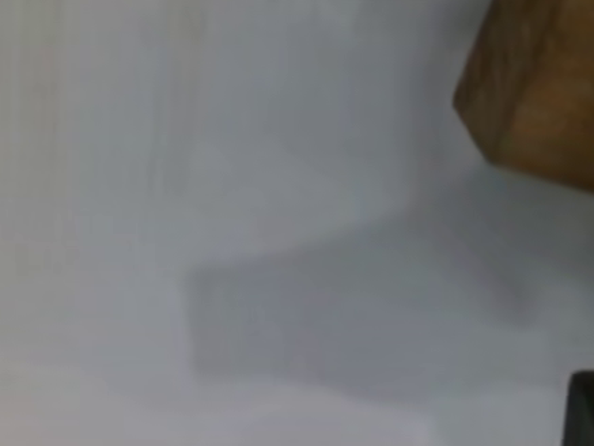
**Question:** Estimate the camera's range to the spot at pixel (x=272, y=301). Give it in mm.
**Answer:** approx. 141 mm

**Question:** is the spot at pixel (x=518, y=163) behind the spot at pixel (x=366, y=158) depth-wise
(Y/N)
**Answer:** N

**Question:** Looking at this photo, what's the depth of the spot at pixel (x=118, y=140)? Give it in mm.
**Answer:** approx. 130 mm

**Question:** Check: the spot at pixel (x=328, y=98) nearer than 300 mm to camera? (Y/N)
**Answer:** Y

**Question:** The spot at pixel (x=446, y=325) is how far from the camera? Give it in mm.
**Answer:** approx. 142 mm

**Question:** Based on this photo, what's the distance between the spot at pixel (x=272, y=301) and the spot at pixel (x=366, y=158)? Give it in mm.
**Answer:** approx. 30 mm

**Question:** How far does the spot at pixel (x=243, y=146) sit from the spot at pixel (x=518, y=163)? Give it in mm.
**Answer:** approx. 45 mm

